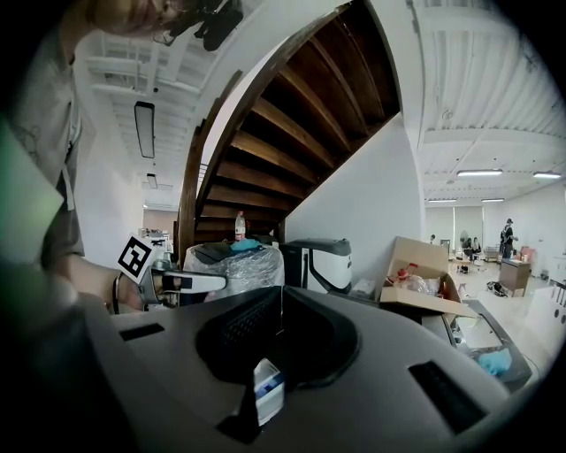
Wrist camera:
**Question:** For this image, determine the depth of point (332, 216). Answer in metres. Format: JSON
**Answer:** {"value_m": 1.61}

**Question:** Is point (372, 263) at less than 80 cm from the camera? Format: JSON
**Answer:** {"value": false}

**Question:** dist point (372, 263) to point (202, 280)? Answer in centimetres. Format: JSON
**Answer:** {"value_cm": 160}

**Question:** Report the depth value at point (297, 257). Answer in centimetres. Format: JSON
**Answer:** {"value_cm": 125}

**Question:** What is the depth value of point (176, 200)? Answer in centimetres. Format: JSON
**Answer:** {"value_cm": 515}

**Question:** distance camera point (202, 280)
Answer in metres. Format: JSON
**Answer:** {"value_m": 0.19}

